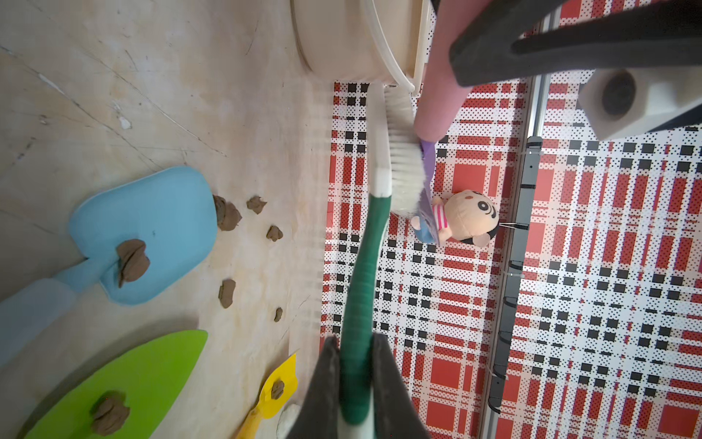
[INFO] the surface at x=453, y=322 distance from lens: 25 in.
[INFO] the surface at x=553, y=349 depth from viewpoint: 23 in.
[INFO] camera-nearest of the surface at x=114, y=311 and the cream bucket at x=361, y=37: The surface at x=114, y=311.
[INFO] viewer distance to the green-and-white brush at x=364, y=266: 4 in.
